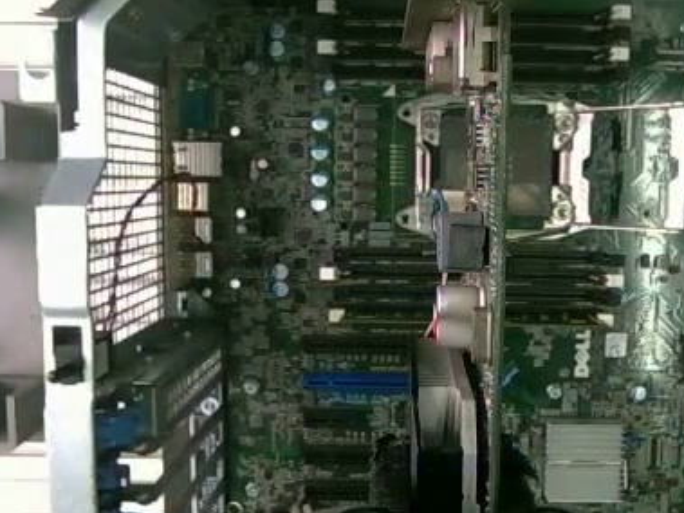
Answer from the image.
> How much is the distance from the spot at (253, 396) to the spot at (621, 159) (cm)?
23.5 cm
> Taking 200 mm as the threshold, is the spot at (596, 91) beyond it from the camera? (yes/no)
Yes
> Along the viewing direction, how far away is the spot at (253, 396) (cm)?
39.6 cm
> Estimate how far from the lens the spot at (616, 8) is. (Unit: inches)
13.3 in
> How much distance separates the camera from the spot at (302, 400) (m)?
0.392 m
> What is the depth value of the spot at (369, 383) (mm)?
385 mm
